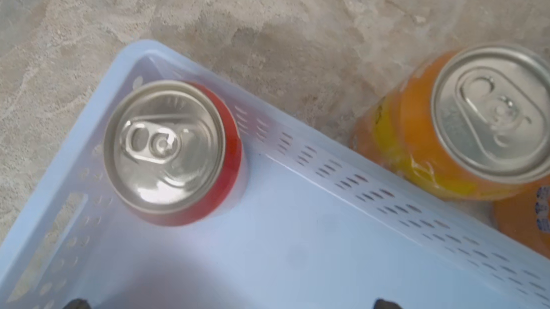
> What's the red aluminium can near (x=176, y=167)'s width?
Close to 60 millimeters.
> Based on this photo, what's the distance between the basket near (x=236, y=298) and the red aluminium can near (x=176, y=167)?
About 136 millimeters.
> depth check: the red aluminium can near (x=176, y=167) vs the basket, which is farther
The basket is more distant.
